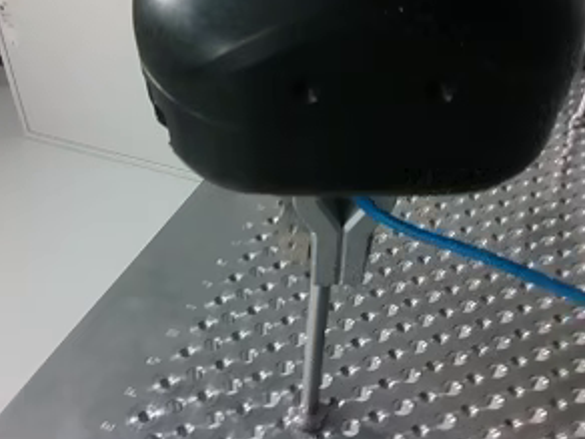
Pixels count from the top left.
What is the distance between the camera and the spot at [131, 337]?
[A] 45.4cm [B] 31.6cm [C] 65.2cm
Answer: B
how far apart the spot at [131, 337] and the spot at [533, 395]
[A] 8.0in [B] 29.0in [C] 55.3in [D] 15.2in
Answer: A
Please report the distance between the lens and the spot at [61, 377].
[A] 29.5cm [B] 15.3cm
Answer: A
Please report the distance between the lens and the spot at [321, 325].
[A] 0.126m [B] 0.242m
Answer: B
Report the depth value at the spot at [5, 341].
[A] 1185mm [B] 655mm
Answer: A
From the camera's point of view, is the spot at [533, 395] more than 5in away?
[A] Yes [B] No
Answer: A
